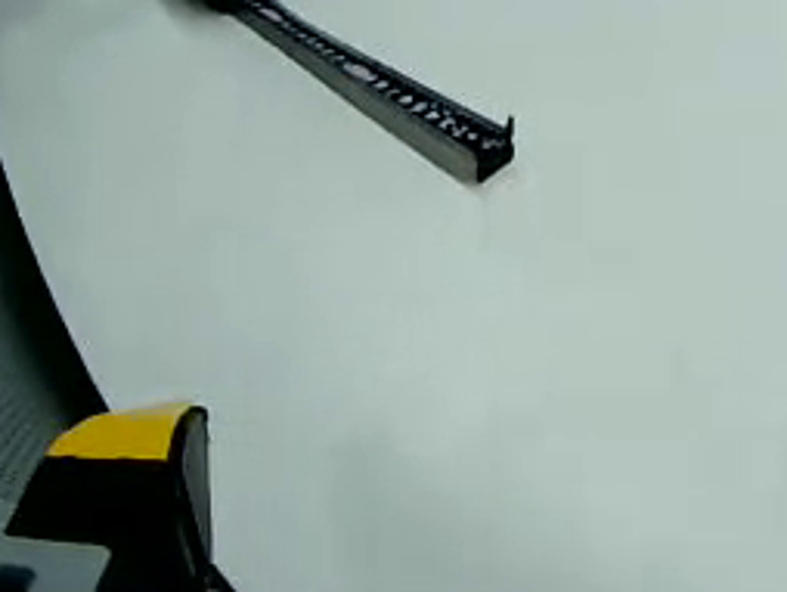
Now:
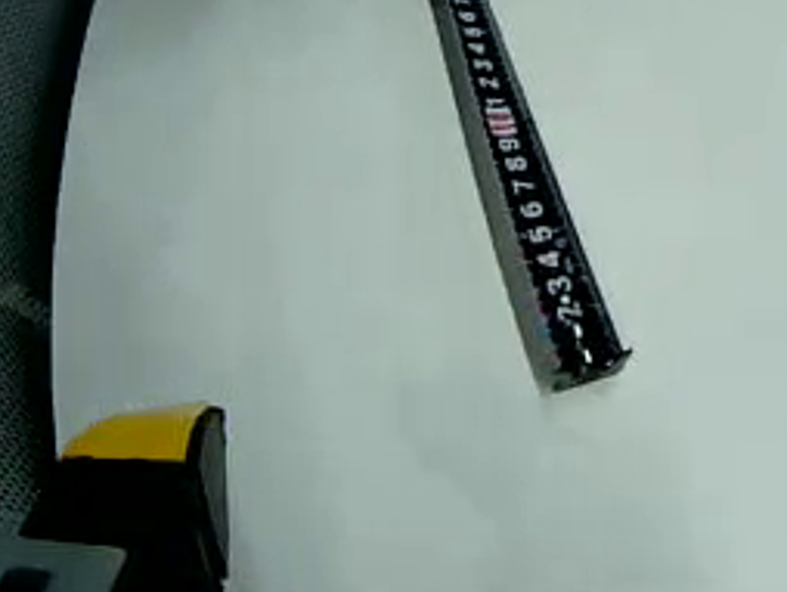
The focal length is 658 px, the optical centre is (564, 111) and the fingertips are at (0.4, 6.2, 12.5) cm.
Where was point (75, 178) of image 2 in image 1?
[37, 240]
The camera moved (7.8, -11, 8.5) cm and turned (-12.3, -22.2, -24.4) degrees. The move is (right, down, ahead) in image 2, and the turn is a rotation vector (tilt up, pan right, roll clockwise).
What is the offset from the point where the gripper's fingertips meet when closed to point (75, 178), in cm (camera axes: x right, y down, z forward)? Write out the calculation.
Match in image 1: (37, 240)
Lens distortion: large, but it mostly cancels out here
Corrected for the turn = (37, 240) rotated by (12.3, 22.2, 24.4) degrees = (383, -51)
Shift in x = 383 − 75 = 308 px
Pixels from centre = 383 − 564 = -181 px
Depth = (focal length × move right − pixels from centre × move ahead) / shift = (658 × 7.8 − (-181) × 8.5) / 308 = (5132.4 − (-1538.5)) / 308 = 6670.9 / 308 = 21.7 cm
Right of the camera ≈ -20.3 cm
Down from the camera ≈ 2.8 cm
Offset = (right, down, depth) − fingertips = (-20.3, 2.8, 21.7) − (0.4, 6.2, 12.5) = (-20.7, -3.4, 9.2) cm
Between the fingers? no
